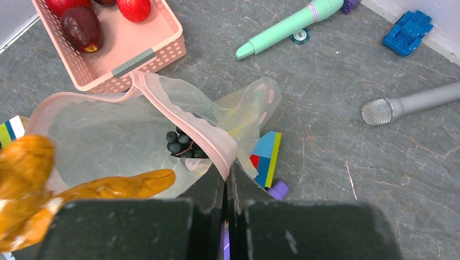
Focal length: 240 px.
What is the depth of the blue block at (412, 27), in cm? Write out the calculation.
Real size ≈ 8.7 cm
Edge pixels: (393, 50), (424, 14)
Size in pixels = √((424 - 393)² + (50 - 14)²) = 48 px
Depth = focal length × real size / size in pixels = 240 × 8.7 / 48 = 43.5 cm
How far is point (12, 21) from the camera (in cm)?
52.1
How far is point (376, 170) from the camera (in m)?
0.417
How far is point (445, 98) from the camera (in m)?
0.409
